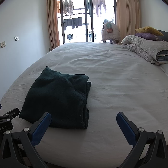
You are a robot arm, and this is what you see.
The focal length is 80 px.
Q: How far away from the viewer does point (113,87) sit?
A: That's 328mm.
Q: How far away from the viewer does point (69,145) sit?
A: That's 151mm.
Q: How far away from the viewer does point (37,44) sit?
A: That's 1404mm.
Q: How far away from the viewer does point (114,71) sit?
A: That's 446mm.
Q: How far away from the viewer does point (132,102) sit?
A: That's 258mm.
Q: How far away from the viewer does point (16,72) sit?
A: That's 905mm.
